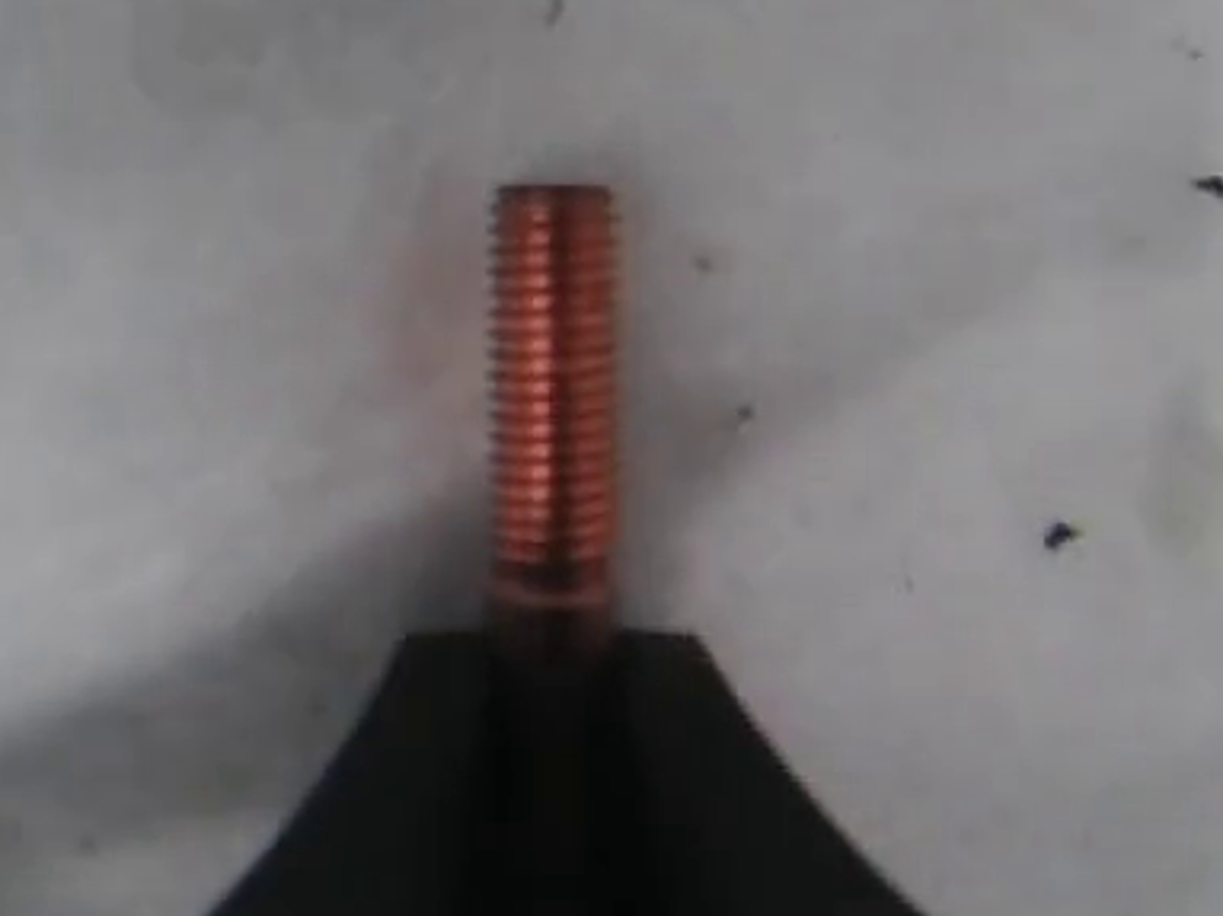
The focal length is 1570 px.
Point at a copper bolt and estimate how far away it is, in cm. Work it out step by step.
Location: (550, 231)
Edges: (555, 186), (555, 608)
Span in the image = 608 − 186 = 422 px
Real span ≈ 3.0 cm
Depth = focal length × real span ÷ span in the image = 1570 × 3.0 ÷ 422 = 11.2 cm
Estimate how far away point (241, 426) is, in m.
0.116
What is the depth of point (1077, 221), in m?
0.135
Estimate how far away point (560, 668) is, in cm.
11.1
